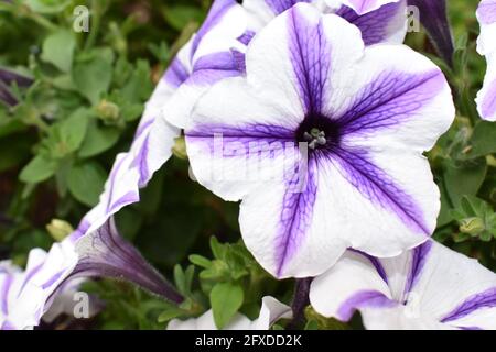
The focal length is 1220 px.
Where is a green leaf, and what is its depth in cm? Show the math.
Pixel: (93, 77)
Opposite edges: (88, 99), (97, 56)
Apparent span = √((97 - 88)² + (99 - 56)²) = 44 px
Actual span ≈ 1.4 cm
Distance = focal length · actual span / apparent span = 1220 · 1.4 / 44 = 38.8 cm
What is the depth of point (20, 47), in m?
0.431
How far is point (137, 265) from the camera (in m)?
0.339
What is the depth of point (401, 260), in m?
0.304
